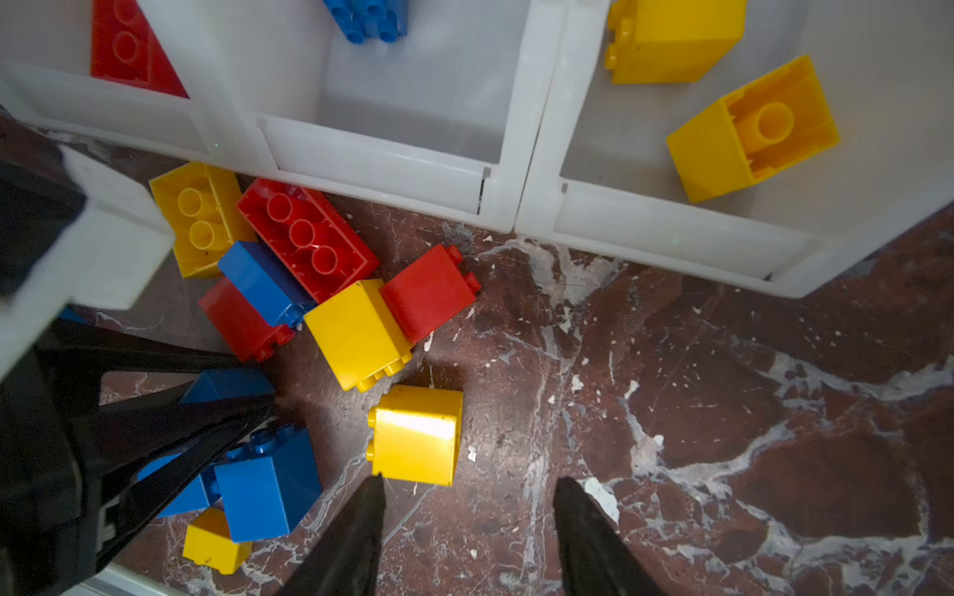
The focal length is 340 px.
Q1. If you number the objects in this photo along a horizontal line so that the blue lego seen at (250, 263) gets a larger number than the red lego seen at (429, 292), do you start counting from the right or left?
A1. right

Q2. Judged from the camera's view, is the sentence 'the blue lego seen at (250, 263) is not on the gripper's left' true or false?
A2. false

